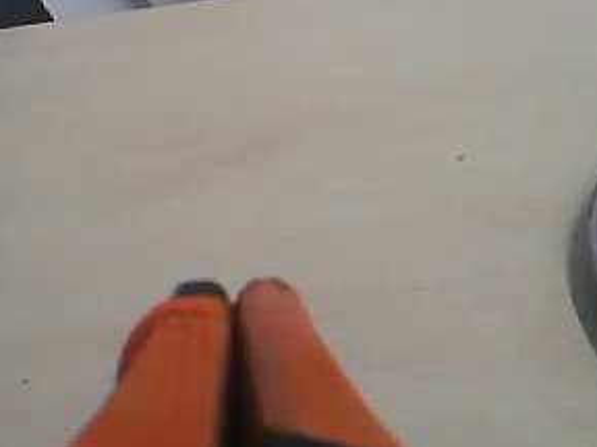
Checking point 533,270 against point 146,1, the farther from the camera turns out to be point 146,1.
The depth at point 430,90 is 0.544 meters.
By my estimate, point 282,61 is 0.591 meters from the camera.
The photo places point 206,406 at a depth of 0.089 meters.
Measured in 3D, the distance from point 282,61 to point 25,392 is 0.270 meters.
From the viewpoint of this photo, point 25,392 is 0.394 meters away.
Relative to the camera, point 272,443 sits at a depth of 0.085 meters.
